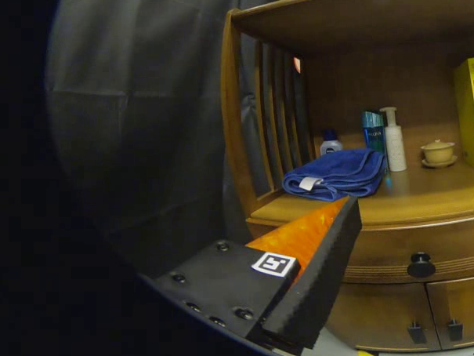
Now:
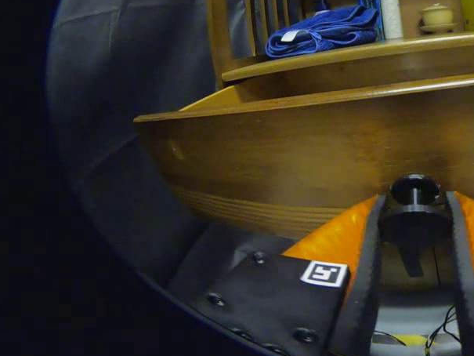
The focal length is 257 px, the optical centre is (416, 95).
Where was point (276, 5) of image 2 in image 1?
[286, 133]
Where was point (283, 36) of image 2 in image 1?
[300, 182]
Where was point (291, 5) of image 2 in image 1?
[299, 131]
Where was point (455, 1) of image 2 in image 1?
[454, 133]
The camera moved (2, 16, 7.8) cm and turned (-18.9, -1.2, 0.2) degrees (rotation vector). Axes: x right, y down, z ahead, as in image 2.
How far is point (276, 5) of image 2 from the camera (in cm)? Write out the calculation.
In image 1: (286, 133)
Lens distortion: too large to triangulate
Estimated depth ≈ 47.5 cm
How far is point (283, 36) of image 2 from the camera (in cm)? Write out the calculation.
In image 1: (300, 182)
Lens distortion: too large to triangulate
Estimated depth ≈ 39.8 cm
